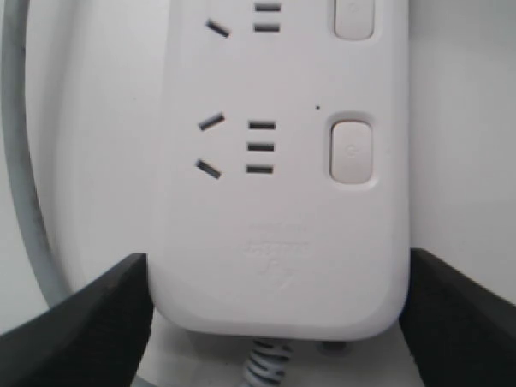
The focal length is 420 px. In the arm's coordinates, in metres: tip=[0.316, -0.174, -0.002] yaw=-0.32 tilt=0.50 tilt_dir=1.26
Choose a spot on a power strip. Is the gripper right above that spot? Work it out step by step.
Power strip: at (280, 237)
Where the gripper would land: (278, 298)
Error right in the picture ≈ 0.000 m
Error up in the picture ≈ 0.017 m
Picture right, in the arm's axes = (cos(yaw), sin(yaw)) = (cos(-0.32), sin(-0.32)) = (0.949, -0.315)
Picture up, in the arm's axes = (-sin(yaw), cos(yaw)) = (0.315, 0.949)
Move = error right × picture right + error up × picture up = 0.000 × (0.949, -0.315) + 0.017 × (0.315, 0.949) = (0.005, 0.016) m
Target = tip + move = (0.316, -0.174) + (0.005, 0.016) = (0.321, -0.158) m
Length of the move = √(0.005² + 0.016²) = 0.017 m
Lined up (within 0.02 m)? 0.017 < 0.02, so yes
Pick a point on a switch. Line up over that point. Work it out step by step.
Switch: at (351, 136)
Where the gripper would land: (278, 298)
Error right in the picture ≈ 0.019 m
Error up in the picture ≈ 0.044 m
Picture right, in the arm's axes = (cos(yaw), sin(yaw)) = (cos(-0.32), sin(-0.32)) = (0.949, -0.315)
Picture up, in the arm's axes = (-sin(yaw), cos(yaw)) = (0.315, 0.949)
Move = error right × picture right + error up × picture up = 0.019 × (0.949, -0.315) + 0.044 × (0.315, 0.949) = (0.032, 0.036) m
Target = tip + move = (0.316, -0.174) + (0.032, 0.036) = (0.348, -0.138) m
Length of the move = √(0.032² + 0.036²) = 0.048 m
Lined up to begin with (within 0.02 m)? 0.048 ≥ 0.02, so no
